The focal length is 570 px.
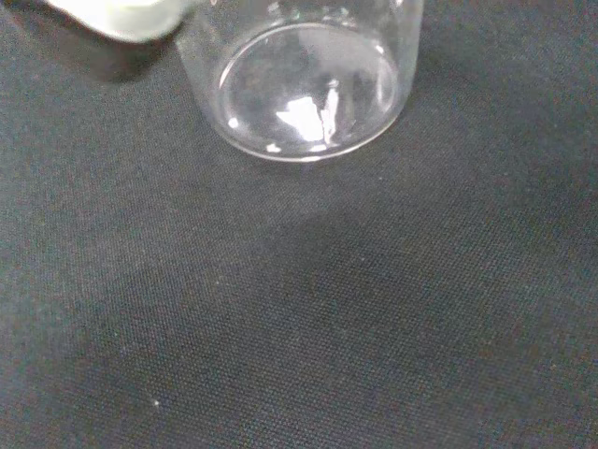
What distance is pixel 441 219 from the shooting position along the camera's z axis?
14.6 centimetres

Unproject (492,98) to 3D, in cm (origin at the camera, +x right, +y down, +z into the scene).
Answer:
(5.5, -3.7, 16.6)

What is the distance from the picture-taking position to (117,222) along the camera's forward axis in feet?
0.49

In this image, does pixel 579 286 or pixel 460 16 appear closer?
pixel 579 286

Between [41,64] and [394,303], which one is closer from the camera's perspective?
[394,303]

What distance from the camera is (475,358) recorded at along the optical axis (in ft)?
0.41

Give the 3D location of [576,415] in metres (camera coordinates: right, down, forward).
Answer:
(0.056, 0.039, 0.119)

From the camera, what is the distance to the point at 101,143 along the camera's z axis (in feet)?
0.55

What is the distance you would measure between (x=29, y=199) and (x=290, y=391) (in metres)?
0.09

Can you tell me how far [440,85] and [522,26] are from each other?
0.122 feet

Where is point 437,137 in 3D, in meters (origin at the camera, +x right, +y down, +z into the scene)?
(0.038, -0.025, 0.160)

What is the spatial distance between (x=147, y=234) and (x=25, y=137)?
0.05m

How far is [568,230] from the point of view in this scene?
0.14 metres

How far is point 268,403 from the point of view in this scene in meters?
0.12

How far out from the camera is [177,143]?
0.16 m

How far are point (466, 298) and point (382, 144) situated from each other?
0.05 metres

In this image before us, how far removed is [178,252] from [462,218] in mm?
73

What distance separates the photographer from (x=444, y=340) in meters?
0.13

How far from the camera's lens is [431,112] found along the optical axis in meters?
0.17

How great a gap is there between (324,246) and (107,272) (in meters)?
0.05

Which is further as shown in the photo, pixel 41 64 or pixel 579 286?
pixel 41 64
